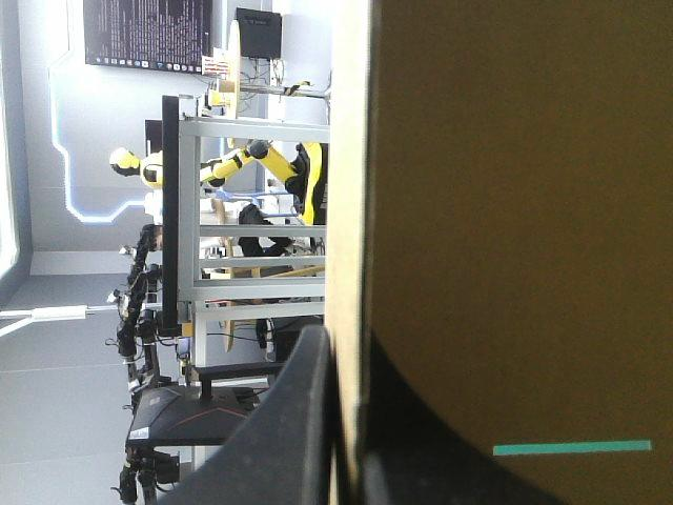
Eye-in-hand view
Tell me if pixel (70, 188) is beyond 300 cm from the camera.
yes
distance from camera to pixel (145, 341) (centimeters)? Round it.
About 230 cm from the camera.
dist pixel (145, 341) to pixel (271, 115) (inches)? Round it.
roughly 143 in
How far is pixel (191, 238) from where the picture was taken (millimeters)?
2083 mm from the camera.
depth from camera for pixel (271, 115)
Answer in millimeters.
Looks like 5514 mm.
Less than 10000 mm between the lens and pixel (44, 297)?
yes
